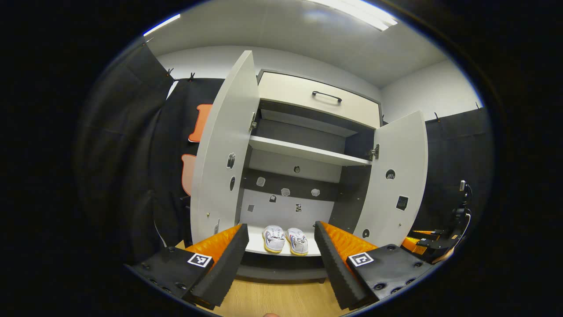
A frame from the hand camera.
Query: Between pixel <313, 211> and pixel <360, 208>, what's the distance in mm? Reply in plain English.
Result: Estimated: 291 millimetres.
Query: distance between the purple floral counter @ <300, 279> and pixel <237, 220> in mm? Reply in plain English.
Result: I don't see any purple floral counter in this image.
Query: Is it the case that pixel <341, 161> is closer to the camera than pixel <293, 140>?
Result: yep
Query: Give the pixel coordinates of the closed drawer.
Result: <316, 99>
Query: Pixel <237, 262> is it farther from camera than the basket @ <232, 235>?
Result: I can't see the basket here.
